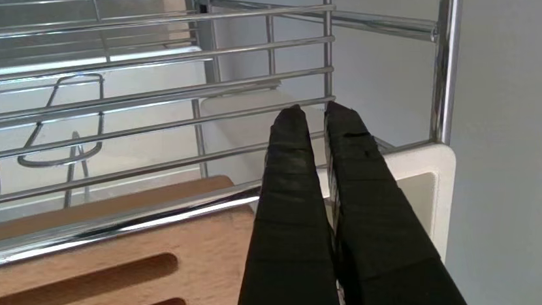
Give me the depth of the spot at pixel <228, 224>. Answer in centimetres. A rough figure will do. About 15 cm
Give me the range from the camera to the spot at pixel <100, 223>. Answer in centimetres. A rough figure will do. About 14 cm
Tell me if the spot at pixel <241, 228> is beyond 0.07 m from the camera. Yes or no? Yes
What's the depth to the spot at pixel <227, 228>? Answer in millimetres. About 149 mm
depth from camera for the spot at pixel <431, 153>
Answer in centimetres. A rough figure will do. About 16 cm
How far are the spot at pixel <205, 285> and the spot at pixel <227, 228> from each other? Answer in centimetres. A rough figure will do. About 2 cm
